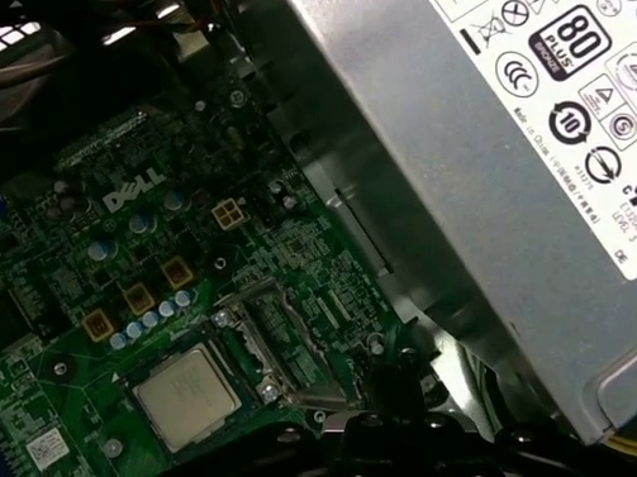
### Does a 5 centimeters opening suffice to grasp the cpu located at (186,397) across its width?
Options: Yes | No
Yes

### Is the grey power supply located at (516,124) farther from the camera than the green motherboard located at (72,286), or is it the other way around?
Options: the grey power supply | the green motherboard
the green motherboard

